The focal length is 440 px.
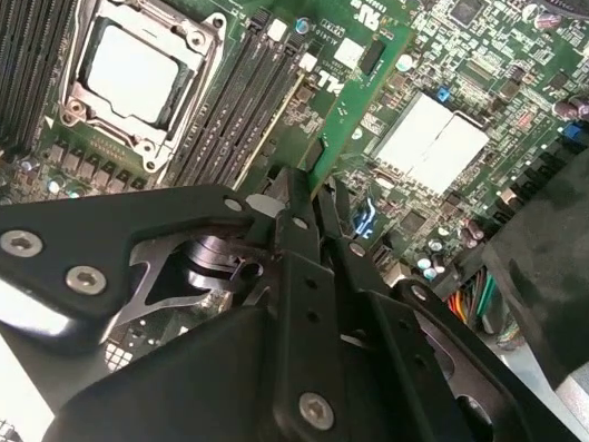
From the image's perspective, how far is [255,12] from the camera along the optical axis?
0.726 feet

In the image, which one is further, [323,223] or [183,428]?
[323,223]

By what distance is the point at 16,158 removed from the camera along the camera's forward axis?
0.867ft

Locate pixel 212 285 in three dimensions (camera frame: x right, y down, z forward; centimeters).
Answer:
(-2.1, 1.7, 11.3)

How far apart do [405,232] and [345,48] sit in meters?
0.116

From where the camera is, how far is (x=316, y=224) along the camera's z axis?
0.478 ft

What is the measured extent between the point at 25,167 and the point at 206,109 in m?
0.125

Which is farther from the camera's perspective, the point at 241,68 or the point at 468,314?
the point at 468,314

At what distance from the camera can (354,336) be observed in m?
0.103

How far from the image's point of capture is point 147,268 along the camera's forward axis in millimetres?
97

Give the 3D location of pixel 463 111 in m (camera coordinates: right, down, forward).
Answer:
(0.090, -0.058, 0.239)

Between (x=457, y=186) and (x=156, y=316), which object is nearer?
(x=457, y=186)

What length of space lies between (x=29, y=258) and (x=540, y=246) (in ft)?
0.699

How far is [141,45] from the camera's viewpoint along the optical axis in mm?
227

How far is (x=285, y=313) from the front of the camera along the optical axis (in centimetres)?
8.3

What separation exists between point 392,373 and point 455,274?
0.657 feet

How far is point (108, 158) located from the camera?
0.881ft
